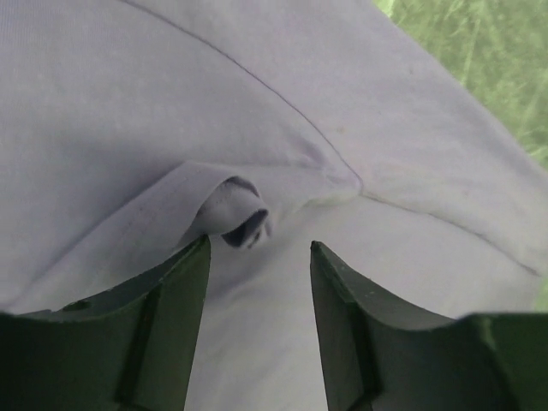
| the cloth at (322, 128) distance along gripper axis | 9 cm |
| the cloth at (322, 128) side-to-side offset | right: 4 cm |
